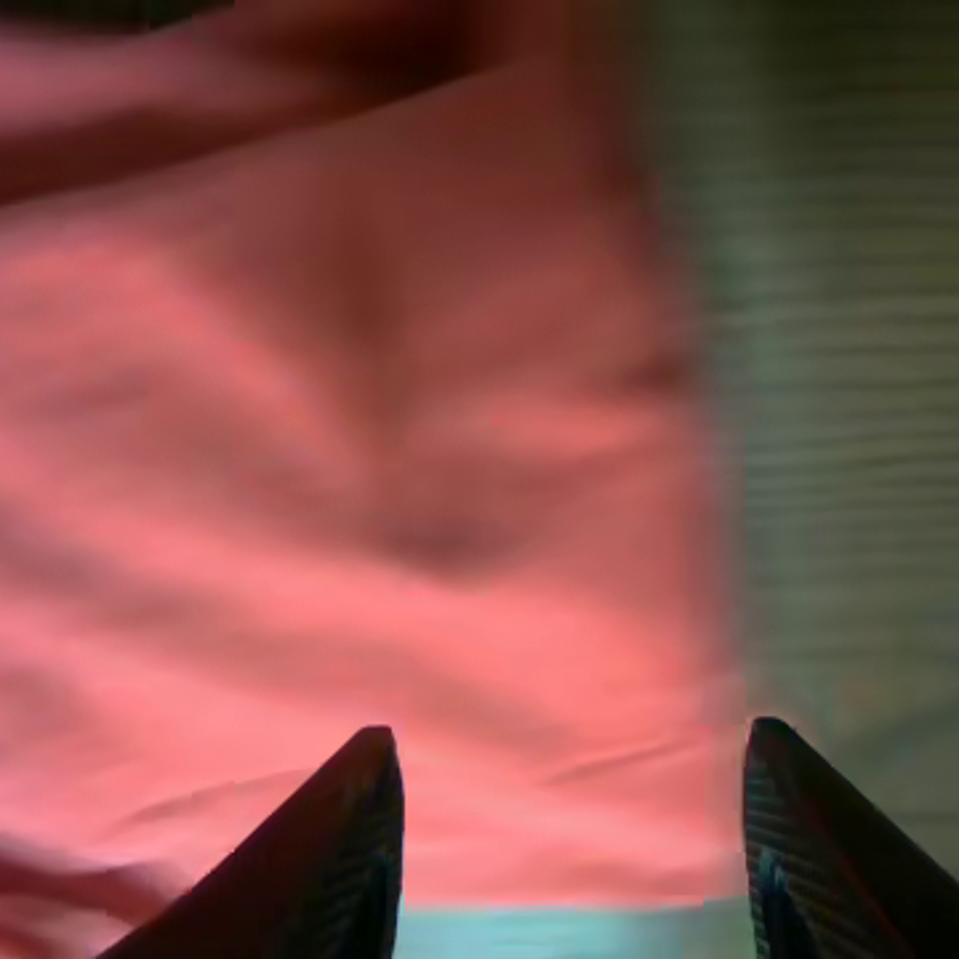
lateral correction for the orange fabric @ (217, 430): Left: 2.3 inches.
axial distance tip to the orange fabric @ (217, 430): 2.4 inches.
